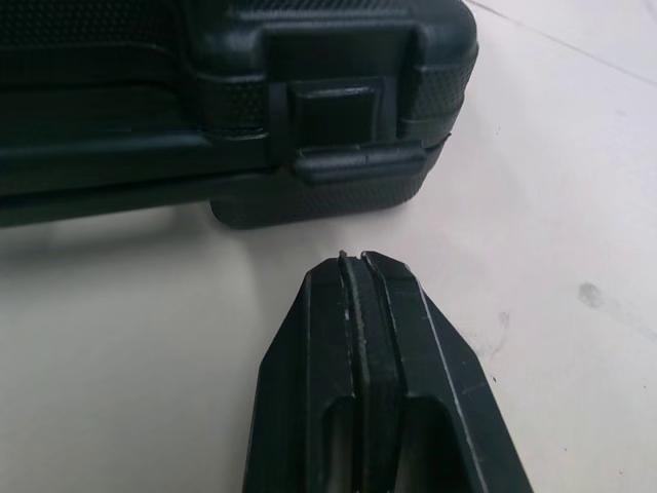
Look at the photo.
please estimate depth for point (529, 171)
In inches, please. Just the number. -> 5.6
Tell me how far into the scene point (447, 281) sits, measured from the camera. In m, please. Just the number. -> 0.113
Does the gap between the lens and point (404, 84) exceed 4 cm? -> yes
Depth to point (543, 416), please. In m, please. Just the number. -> 0.095
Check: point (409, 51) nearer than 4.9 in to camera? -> yes
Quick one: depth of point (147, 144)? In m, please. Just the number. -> 0.075
